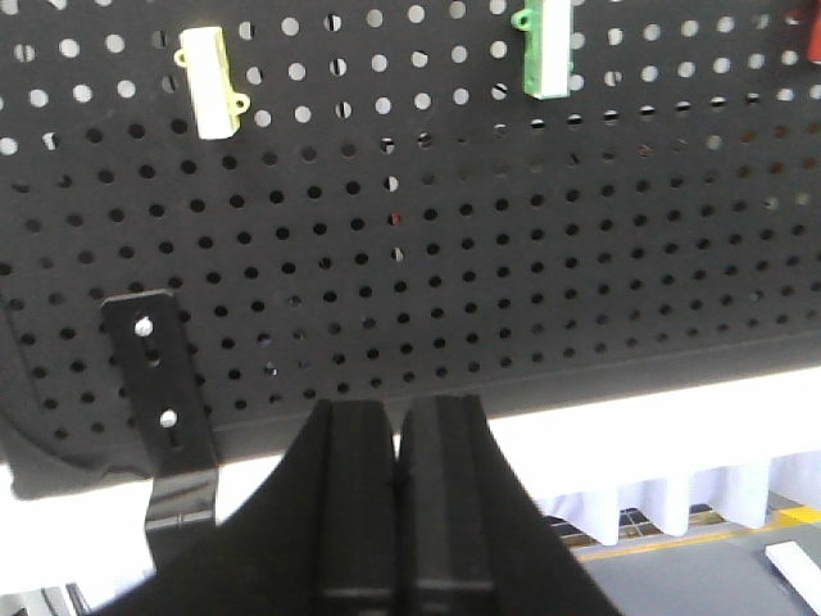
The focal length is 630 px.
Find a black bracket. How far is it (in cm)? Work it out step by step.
Location: (166, 386)
Opposite edges: (140, 431), (205, 418)
Size in pixels = sqrt((205 - 140)**2 + (431 - 418)**2) = 66 px
True size ~ 2.8 cm
Depth = focal length * true size / size in pixels = 630 * 2.8 / 66 = 26.7 cm
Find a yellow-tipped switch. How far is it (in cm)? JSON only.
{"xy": [212, 84], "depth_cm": 22.9}
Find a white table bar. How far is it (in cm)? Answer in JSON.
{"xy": [668, 425], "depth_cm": 31.3}
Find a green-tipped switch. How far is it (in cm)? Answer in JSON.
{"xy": [548, 48], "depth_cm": 24.1}
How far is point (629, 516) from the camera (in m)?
1.38
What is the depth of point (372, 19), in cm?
24.6
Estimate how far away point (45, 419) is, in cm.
27.9
